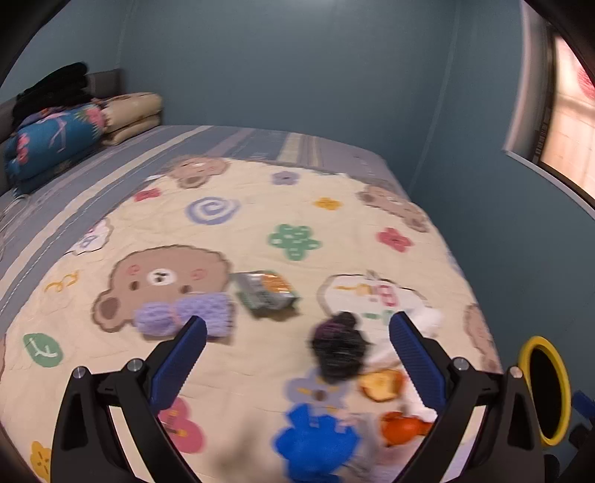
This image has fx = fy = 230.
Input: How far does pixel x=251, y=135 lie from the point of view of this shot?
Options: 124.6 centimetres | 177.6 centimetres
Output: 124.6 centimetres
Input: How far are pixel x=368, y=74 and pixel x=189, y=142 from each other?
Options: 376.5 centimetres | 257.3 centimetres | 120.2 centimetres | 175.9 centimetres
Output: 120.2 centimetres
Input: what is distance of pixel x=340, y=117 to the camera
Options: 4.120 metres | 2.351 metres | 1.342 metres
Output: 1.342 metres
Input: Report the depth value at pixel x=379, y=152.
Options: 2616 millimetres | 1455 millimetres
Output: 1455 millimetres
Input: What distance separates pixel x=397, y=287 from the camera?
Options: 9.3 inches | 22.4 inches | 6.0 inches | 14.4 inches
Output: 14.4 inches
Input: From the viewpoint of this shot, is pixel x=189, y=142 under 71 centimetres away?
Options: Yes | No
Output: No
